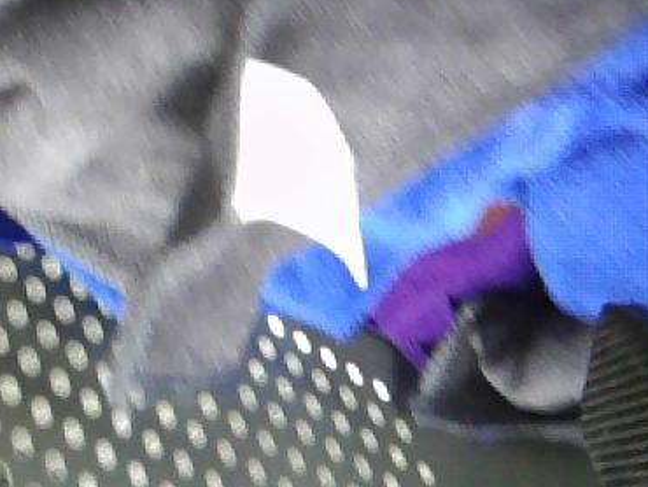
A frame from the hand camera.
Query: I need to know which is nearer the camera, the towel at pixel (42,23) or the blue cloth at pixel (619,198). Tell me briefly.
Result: Should be the towel.
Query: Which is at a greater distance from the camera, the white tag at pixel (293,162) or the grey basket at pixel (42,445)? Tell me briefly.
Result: Farther: the grey basket
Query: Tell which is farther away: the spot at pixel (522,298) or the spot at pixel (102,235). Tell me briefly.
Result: The spot at pixel (522,298) is more distant.
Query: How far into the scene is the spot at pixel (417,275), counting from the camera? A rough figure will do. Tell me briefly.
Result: Maybe 29 cm.
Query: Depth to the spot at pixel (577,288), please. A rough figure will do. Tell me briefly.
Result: It's roughly 23 cm from the lens.
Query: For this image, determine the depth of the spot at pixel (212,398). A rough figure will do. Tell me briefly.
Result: Its depth is about 28 cm.
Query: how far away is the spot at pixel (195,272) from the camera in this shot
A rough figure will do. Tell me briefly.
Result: It's roughly 17 cm from the lens.
